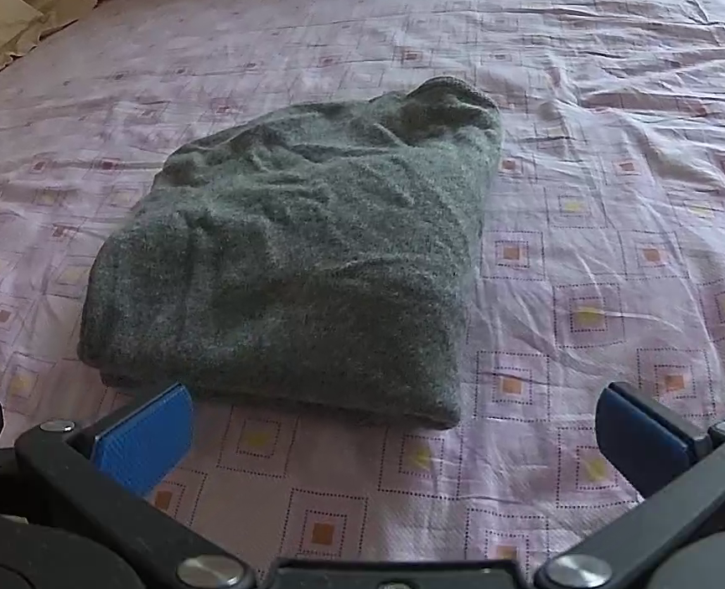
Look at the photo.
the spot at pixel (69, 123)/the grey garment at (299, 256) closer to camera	the grey garment at (299, 256)
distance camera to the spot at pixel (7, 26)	832 mm
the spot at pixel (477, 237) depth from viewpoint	339 mm
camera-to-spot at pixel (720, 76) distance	463 mm
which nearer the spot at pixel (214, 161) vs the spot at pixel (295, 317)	the spot at pixel (295, 317)
